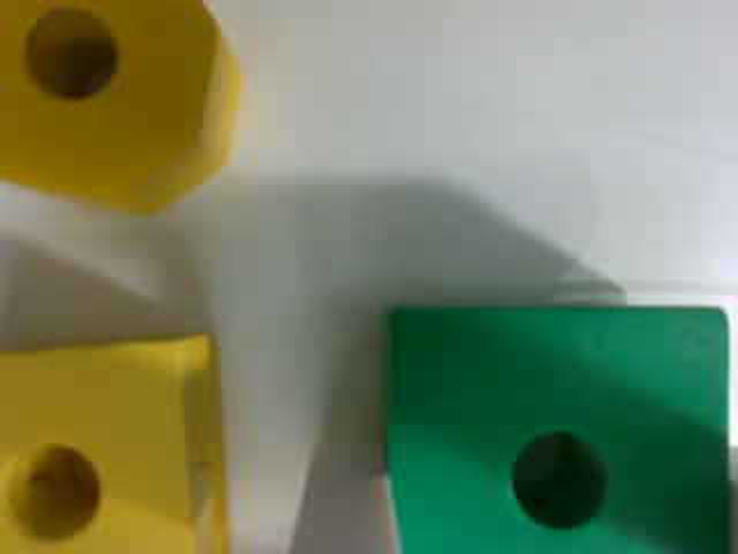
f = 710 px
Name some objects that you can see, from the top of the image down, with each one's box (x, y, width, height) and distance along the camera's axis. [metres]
1. yellow hexagonal block: [0, 0, 242, 215], 0.128 m
2. yellow rectangular block: [0, 337, 228, 217], 0.127 m

